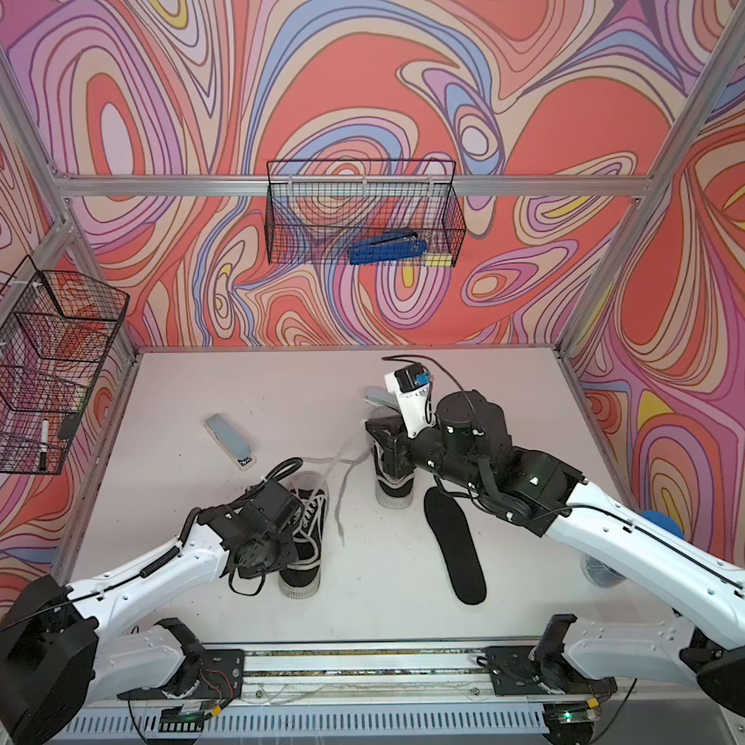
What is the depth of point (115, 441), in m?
1.048
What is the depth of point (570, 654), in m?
0.622
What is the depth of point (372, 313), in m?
1.192
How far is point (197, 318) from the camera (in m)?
1.191
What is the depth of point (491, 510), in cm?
50.1
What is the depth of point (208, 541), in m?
0.561
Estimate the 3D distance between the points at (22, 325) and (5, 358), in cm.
7.1
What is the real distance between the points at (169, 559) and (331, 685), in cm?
41.3
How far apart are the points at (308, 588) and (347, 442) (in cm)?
28.2
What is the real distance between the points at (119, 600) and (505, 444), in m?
0.444
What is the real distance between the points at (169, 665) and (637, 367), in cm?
104.0
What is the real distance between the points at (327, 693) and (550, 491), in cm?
51.9
